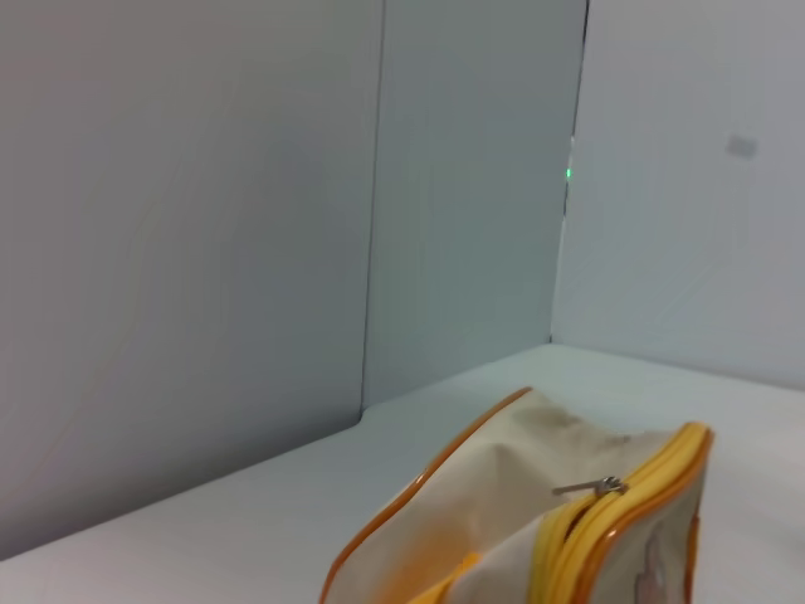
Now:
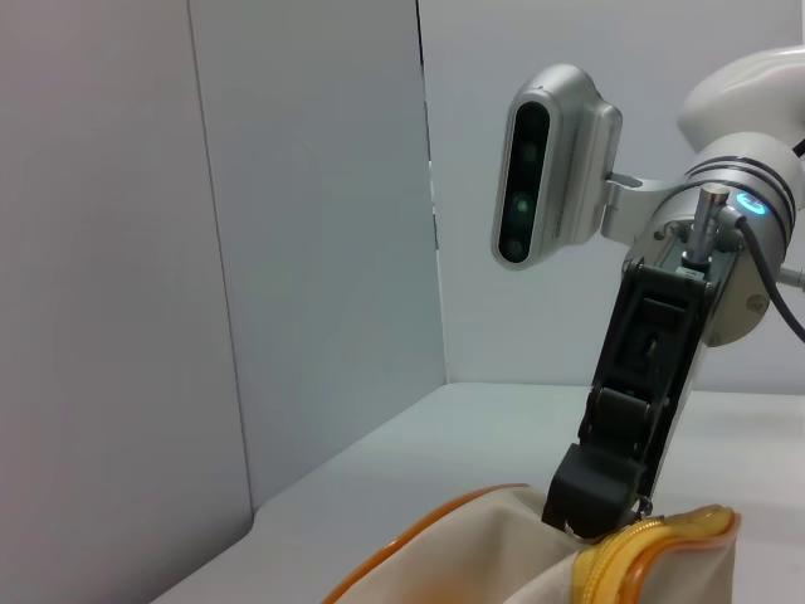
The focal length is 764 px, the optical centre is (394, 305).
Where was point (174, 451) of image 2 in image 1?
[307, 340]
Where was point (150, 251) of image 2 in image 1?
[317, 164]
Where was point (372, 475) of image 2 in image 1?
[469, 403]
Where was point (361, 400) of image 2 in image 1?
[468, 338]
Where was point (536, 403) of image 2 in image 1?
[633, 374]
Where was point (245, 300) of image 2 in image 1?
[386, 224]
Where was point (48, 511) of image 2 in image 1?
[207, 363]
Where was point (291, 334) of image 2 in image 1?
[418, 263]
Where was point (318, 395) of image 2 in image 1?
[432, 324]
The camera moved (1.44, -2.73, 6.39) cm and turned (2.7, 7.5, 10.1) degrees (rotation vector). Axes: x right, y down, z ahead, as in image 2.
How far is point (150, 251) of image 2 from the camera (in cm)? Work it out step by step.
Same point in image 1: (317, 164)
Lens distortion: small
Without the rotation = (317, 164) rotated by (-2.7, -7.5, -10.1) degrees = (194, 223)
Parallax in x = 194 − 150 = 44 px
Pixels from centre = 194 − 394 = -200 px
Depth = (focal length × move right − pixels from centre × move ahead) ÷ parallax = (764 × 1.44 − (-200) × 6.39) ÷ 44 = (1100.16 − (-1278)) ÷ 44 = 2378.16 ÷ 44 = 54.0 cm
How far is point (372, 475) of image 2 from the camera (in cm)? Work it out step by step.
Same point in image 1: (469, 403)
Lens distortion: small
Without the rotation = (469, 403) rotated by (-2.7, -7.5, -10.1) degrees = (389, 433)
Parallax in y = 433 − 475 = -42 px
Pixels from centre = 433 − 305 = 128 px
Depth = (focal length × move down − pixels from centre × move ahead) ÷ parallax = (764 × (-2.73) − 128 × 6.39) ÷ (-42) = (-2085.72 − 817.92) ÷ (-42) = -2903.64 ÷ (-42) = 69.1 cm
